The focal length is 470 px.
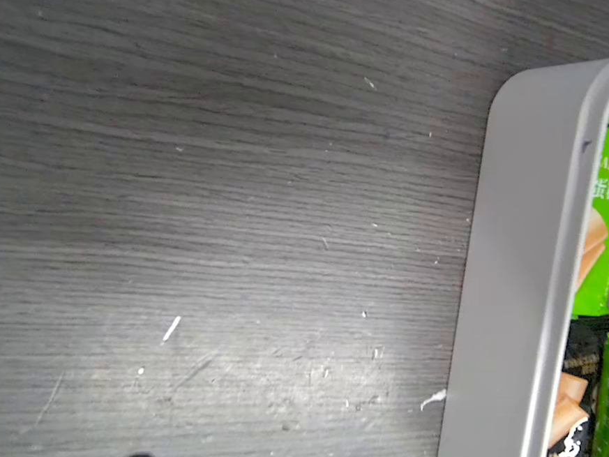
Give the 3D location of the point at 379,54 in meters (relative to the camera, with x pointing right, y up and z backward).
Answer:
(0.028, 0.059, -0.167)

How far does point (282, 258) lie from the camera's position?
172 millimetres

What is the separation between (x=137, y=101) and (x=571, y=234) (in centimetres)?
13.9

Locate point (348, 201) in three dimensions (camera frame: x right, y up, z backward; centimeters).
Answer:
(1.7, 0.9, -17.4)

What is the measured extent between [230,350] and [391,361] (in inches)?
2.56

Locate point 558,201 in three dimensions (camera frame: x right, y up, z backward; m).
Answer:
(0.080, 0.008, -0.138)

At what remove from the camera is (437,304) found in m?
0.190

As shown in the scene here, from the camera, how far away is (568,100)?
5.45 inches

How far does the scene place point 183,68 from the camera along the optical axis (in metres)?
0.154

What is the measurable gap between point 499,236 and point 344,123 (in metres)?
0.070

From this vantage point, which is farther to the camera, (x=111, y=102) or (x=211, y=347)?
(x=211, y=347)

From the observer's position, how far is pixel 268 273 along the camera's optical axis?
0.172 m

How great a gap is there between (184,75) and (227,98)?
0.047ft

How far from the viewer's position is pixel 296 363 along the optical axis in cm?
18.0

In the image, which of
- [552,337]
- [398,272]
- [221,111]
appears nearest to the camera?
[552,337]

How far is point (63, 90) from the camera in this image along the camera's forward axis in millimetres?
148

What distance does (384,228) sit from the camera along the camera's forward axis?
0.587ft

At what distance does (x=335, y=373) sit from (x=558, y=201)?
0.102m

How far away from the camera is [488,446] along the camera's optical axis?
166mm

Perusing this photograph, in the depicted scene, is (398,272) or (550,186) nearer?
(550,186)

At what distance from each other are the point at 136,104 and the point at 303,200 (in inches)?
2.38

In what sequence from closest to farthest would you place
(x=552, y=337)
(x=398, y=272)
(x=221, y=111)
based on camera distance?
(x=552, y=337) → (x=221, y=111) → (x=398, y=272)

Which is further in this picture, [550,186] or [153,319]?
[153,319]
